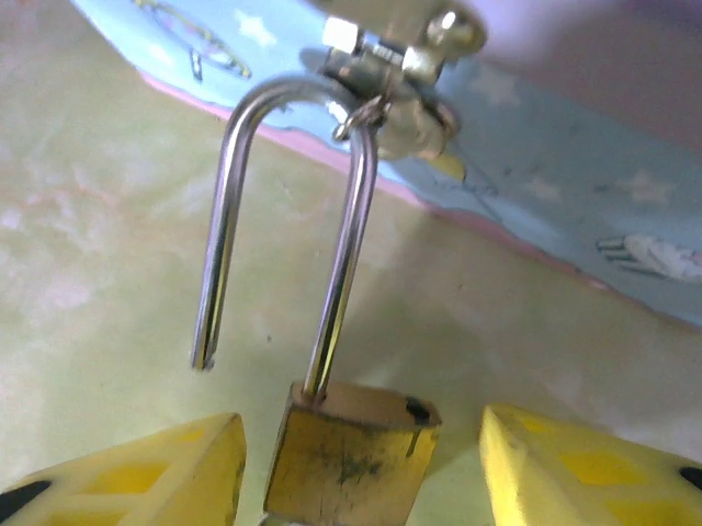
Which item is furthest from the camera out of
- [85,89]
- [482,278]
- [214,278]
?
[85,89]

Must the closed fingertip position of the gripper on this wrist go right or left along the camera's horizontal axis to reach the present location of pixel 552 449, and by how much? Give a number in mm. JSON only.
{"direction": "right", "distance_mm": 31}

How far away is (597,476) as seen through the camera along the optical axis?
0.235ft

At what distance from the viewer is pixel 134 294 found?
109mm

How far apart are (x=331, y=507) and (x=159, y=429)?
0.161ft

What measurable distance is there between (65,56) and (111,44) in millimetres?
14

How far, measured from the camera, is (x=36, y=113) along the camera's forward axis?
0.401ft

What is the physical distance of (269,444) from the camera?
0.099 metres

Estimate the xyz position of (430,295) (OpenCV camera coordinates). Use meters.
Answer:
(0.018, 0.008, 0.102)

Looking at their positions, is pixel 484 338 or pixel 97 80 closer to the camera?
pixel 484 338

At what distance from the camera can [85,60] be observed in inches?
4.88

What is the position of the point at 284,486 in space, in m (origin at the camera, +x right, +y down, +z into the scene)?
(-0.013, 0.041, 0.079)

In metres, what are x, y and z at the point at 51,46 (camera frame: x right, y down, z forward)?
(-0.090, -0.065, 0.126)

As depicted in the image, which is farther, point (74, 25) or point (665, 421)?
point (74, 25)

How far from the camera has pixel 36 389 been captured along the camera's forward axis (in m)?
0.107

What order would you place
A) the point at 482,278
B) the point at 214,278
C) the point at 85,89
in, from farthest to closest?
the point at 85,89 > the point at 482,278 > the point at 214,278

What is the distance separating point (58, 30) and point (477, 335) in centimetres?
14.9

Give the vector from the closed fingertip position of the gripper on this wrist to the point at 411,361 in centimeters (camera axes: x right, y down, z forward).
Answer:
(1.2, -1.4, 0.7)

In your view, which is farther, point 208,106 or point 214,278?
point 208,106

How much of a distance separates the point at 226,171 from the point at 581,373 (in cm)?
8.7

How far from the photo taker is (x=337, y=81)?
0.067m

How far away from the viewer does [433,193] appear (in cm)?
9.8

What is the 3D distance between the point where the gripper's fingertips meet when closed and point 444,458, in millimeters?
20

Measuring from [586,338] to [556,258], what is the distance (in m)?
0.019

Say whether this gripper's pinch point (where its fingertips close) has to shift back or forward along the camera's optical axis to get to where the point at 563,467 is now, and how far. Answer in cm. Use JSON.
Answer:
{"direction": "back", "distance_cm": 2.7}

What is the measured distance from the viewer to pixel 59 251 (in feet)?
0.373
